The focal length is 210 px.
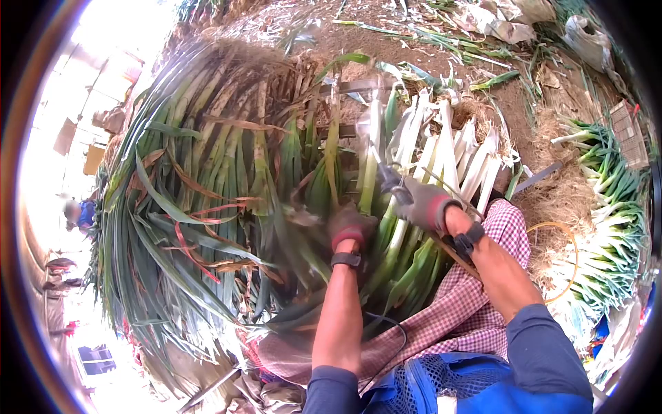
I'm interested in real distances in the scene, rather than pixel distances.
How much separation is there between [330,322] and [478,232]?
0.277 metres

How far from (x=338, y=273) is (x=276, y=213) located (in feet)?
0.697

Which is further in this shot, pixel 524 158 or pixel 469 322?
pixel 524 158

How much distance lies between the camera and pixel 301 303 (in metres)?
0.441

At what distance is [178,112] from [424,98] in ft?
2.145

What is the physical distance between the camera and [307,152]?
1.957ft

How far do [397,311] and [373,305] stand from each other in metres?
0.062

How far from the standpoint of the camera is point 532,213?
65.9 cm

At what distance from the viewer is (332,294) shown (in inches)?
13.59

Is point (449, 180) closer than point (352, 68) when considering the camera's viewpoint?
Yes

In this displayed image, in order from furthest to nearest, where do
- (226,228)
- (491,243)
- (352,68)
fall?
(352,68), (226,228), (491,243)

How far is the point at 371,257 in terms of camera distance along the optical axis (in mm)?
458

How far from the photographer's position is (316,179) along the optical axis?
552 millimetres

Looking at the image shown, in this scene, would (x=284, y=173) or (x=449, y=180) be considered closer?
(x=449, y=180)

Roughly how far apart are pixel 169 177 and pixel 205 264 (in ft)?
0.640

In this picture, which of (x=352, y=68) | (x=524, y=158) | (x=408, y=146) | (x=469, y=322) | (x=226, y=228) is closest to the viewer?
(x=469, y=322)

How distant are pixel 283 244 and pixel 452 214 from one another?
38.6 cm

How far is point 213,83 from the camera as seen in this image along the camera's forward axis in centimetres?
38.6

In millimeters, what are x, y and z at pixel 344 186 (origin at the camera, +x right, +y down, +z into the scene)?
(-2, -65, 579)

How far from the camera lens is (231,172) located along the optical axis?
1.387 ft

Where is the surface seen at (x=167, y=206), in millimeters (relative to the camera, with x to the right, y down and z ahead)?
(-314, -6, 276)

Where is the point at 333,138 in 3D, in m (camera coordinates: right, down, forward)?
(-0.032, -0.199, 0.567)

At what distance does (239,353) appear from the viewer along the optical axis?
0.462 metres
